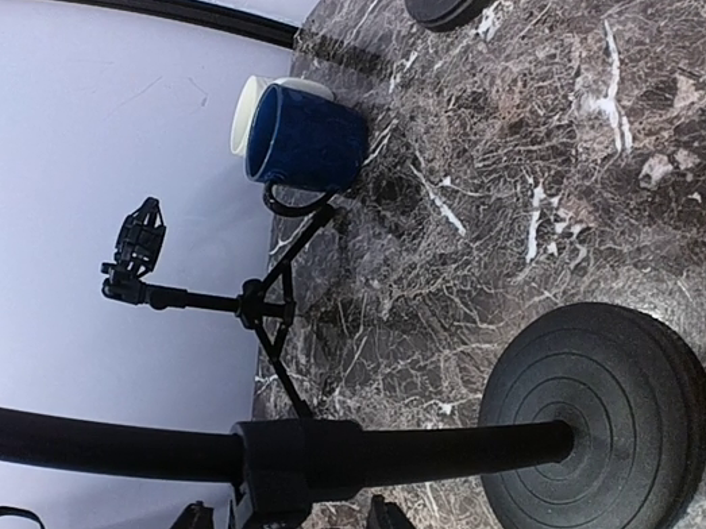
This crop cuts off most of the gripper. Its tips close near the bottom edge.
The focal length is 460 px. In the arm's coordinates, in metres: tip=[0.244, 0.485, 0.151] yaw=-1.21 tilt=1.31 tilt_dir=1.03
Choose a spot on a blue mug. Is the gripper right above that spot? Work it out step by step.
Blue mug: pixel (307, 139)
Spot straight below the gripper: (291, 525)
Error right in the image ~ -0.152 m (as if seen from straight overhead; perspective puts the point's pixel right of the landing spot)
Error up in the image ~ 0.265 m
Image right, in the arm's axes = (cos(yaw), sin(yaw)) = (cos(-1.21), sin(-1.21)) = (0.353, -0.936)
Image up, in the arm's axes = (-sin(yaw), cos(yaw)) = (0.936, 0.353)
Move = error right * image right + error up * image up = -0.152 * (0.353, -0.936) + 0.265 * (0.936, 0.353) = (0.194, 0.236) m
New position = tip + move = (0.244, 0.485) + (0.194, 0.236) = (0.438, 0.721) m
Distance to move = sqrt(0.194**2 + 0.236**2) = 0.306 m
Lined up (within 0.02 m)? 0.306 >= 0.02, so no
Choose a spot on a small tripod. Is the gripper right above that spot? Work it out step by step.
Small tripod: pixel (138, 242)
Spot straight below the gripper: (291, 525)
Error right in the image ~ -0.315 m
Error up in the image ~ 0.233 m
Image right, in the arm's axes = (cos(yaw), sin(yaw)) = (cos(-1.21), sin(-1.21)) = (0.353, -0.936)
Image up, in the arm's axes = (-sin(yaw), cos(yaw)) = (0.936, 0.353)
Move = error right * image right + error up * image up = -0.315 * (0.353, -0.936) + 0.233 * (0.936, 0.353) = (0.107, 0.377) m
New position = tip + move = (0.244, 0.485) + (0.107, 0.377) = (0.351, 0.862) m
Distance to move = sqrt(0.107**2 + 0.377**2) = 0.392 m
Lined up (within 0.02 m)? 0.392 >= 0.02, so no
